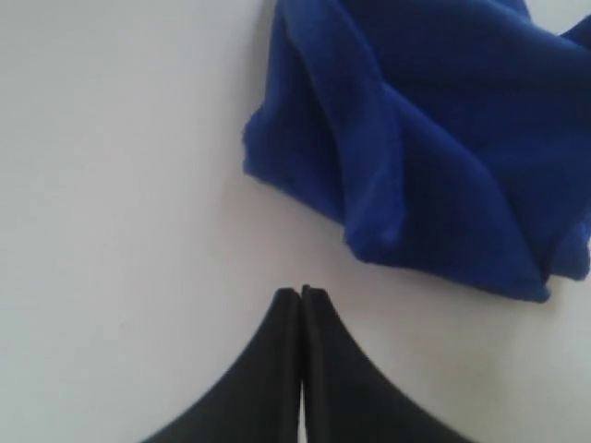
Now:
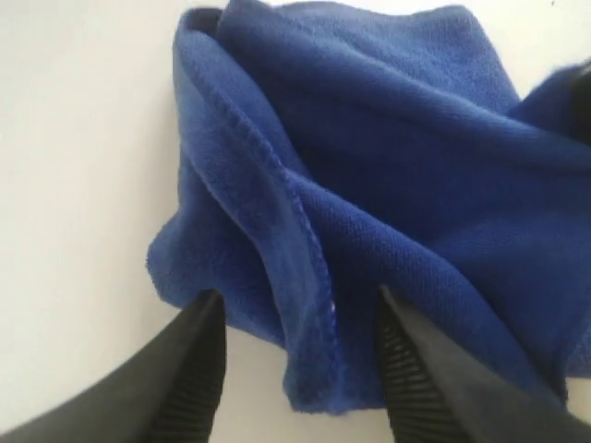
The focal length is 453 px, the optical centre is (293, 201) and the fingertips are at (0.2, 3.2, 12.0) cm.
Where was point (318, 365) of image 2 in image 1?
[383, 213]
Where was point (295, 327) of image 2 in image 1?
[362, 192]
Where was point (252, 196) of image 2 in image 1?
[343, 89]
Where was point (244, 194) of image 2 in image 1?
[338, 86]
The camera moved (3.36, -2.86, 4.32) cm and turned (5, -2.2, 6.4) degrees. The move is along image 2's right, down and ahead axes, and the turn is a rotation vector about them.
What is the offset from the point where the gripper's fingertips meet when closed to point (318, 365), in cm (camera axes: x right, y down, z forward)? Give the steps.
In image 1: (383, 213)
Lens distortion: small
With the camera's turn undone = (383, 213) rotated by (-5, 2.2, -6.4) degrees = (405, 242)
Disparity in y = 242 - 365 = -123 px
Pixels from centre = 242 - 201 = 41 px
Depth = (focal length · move down - pixels from centre · move ahead) / disparity = (453 · (-2.86) - 41 · 4.32) / (-123) = (-1295.58 - 177.12) / (-123) = -1472.7 / (-123) = 12.0 cm
Right of the camera = (x - centre x) · depth / focal length = (318 - 293) · 12.0 / 453 = 0.7 cm
Down from the camera = (y - centre y) · depth / focal length = (365 - 201) · 12.0 / 453 = 4.3 cm
From the fingertips = (right, down, depth) - fingertips = (0.7, 4.3, 12.0) - (0.2, 3.2, 12.0) = (0.5, 1.1, 0.0) cm
Between the fingers? maybe
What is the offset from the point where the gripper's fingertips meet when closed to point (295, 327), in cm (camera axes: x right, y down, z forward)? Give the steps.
In image 1: (362, 192)
Lens distortion: small
With the camera's turn undone = (362, 192) rotated by (-5, 2.2, -6.4) degrees = (381, 223)
Disparity in y = 223 - 327 = -104 px
Pixels from centre = 223 - 201 = 22 px
Depth = (focal length · move down - pixels from centre · move ahead) / disparity = (453 · (-2.86) - 22 · 4.32) / (-104) = (-1295.58 - 95.04) / (-104) = -1390.62 / (-104) = 13.4 cm
Right of the camera = (x - centre x) · depth / focal length = (295 - 293) · 13.4 / 453 = 0.1 cm
Down from the camera = (y - centre y) · depth / focal length = (327 - 201) · 13.4 / 453 = 3.7 cm
From the fingertips = (right, down, depth) - fingertips = (0.1, 3.7, 13.4) - (0.2, 3.2, 12.0) = (-0.1, 0.5, 1.4) cm
Between the fingers? maybe
